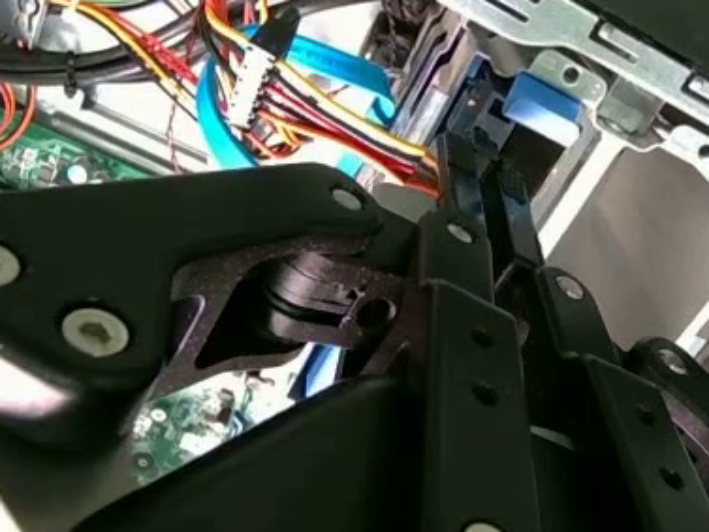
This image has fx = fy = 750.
what depth is the point at (636, 70) at
Give it in centimeters. Round it. Number only.
14
What depth does the camera see the point at (696, 314) at in centimeters? Round it. Number only.
17
How long would a straight line from the point at (540, 311) to the point at (49, 175) be in centimeters? Round it. Number only.
26
